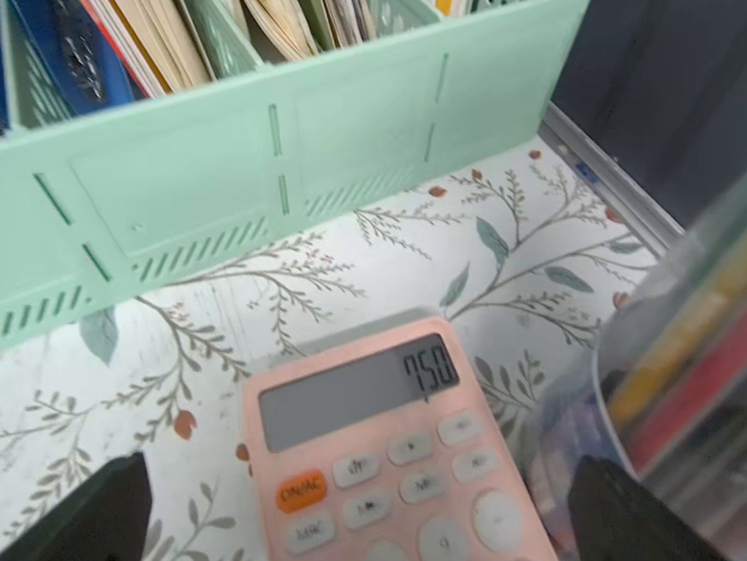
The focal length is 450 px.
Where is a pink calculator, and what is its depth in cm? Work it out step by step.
Location: (403, 499)
Endpoints: (262, 529), (516, 469)
Size in the image = sqrt((516 - 262)^2 + (529 - 469)^2) = 261 px
True size ≈ 9.2 cm
Distance from the camera = focal length * true size / size in the image = 450 * 9.2 / 261 = 15.9 cm
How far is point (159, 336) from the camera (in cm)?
20.8
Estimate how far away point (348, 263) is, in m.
0.238
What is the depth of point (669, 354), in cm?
9.6
